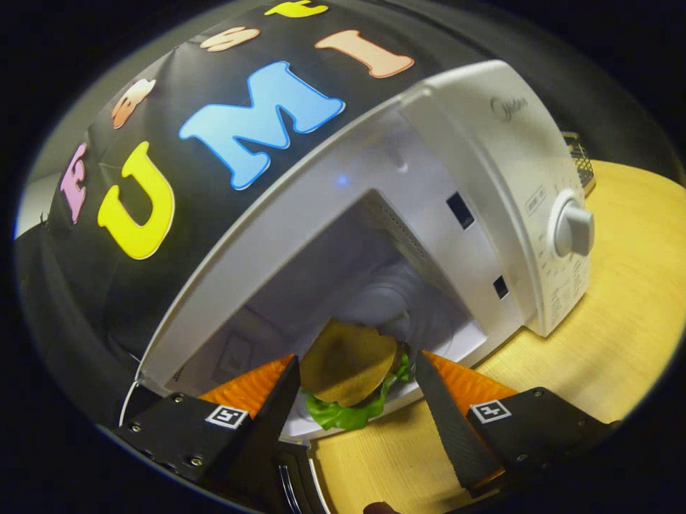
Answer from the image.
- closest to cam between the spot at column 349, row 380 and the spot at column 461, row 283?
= spot at column 461, row 283
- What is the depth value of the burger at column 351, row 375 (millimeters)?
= 177
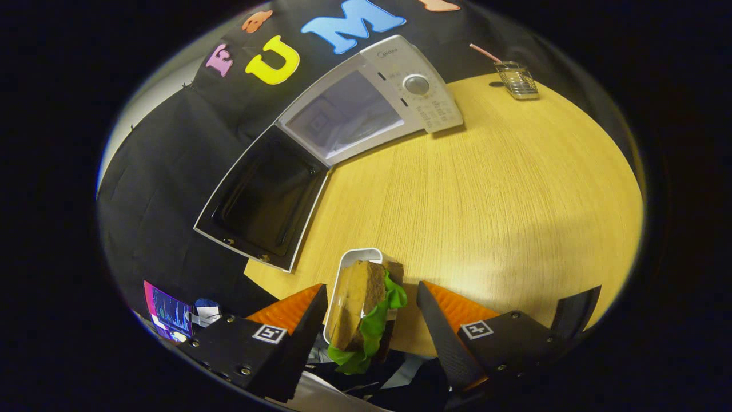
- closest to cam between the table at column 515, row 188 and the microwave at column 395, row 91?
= table
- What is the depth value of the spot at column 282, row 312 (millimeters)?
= 92
